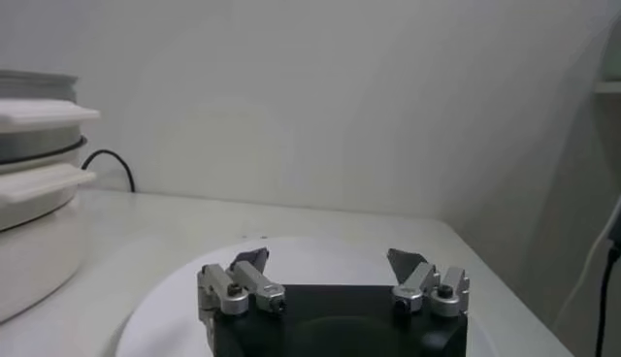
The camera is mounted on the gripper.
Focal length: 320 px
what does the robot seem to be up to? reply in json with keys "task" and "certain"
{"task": "unclear, the open gripper is over a round white shape on a white surface", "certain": false}
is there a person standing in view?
no, nobody is visible in the photo.
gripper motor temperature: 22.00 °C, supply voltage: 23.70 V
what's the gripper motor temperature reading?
the gripper motor temperature reads 22.00 °C.
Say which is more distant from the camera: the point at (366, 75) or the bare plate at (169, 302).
point at (366, 75)
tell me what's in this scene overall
a two-fingered gripper is held open over a white surface with a big round white shape on it. stacked white and grey round containers sit at the left edge, with a black cable near the wall behind them. the walls are plain and pale, and there are more cables at the right edge.
